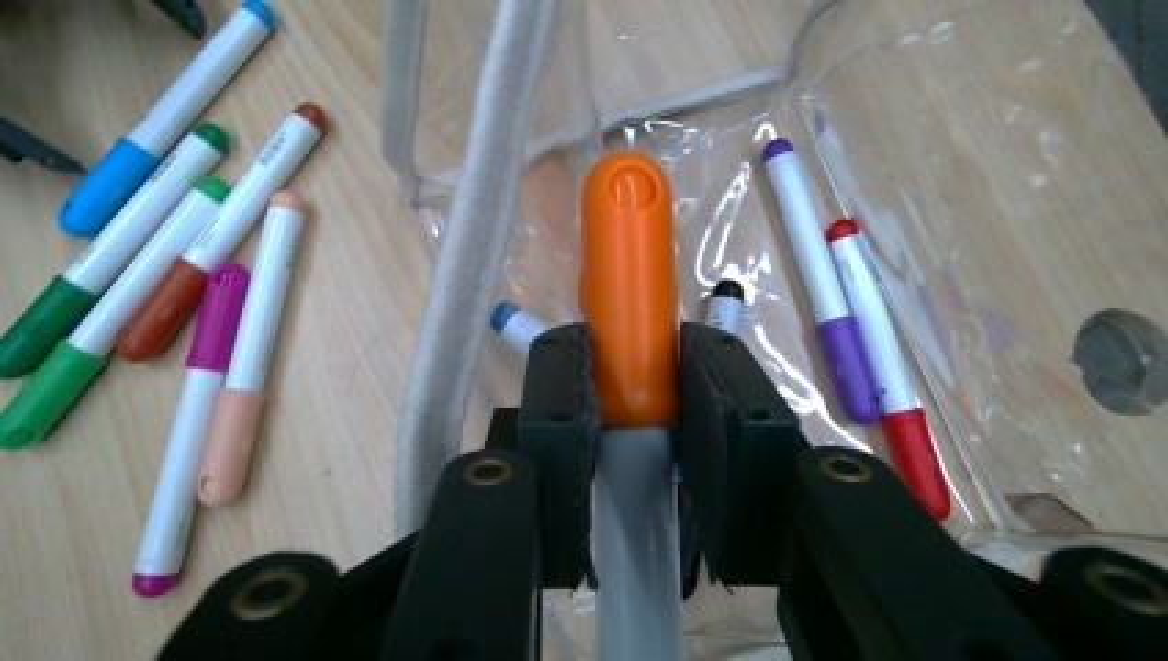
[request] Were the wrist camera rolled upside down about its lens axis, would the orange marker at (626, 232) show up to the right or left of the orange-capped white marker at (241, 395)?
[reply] left
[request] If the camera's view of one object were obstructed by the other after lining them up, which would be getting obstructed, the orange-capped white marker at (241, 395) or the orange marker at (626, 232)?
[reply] the orange-capped white marker
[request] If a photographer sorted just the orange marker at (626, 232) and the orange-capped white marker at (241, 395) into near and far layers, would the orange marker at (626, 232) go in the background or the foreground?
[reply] the foreground
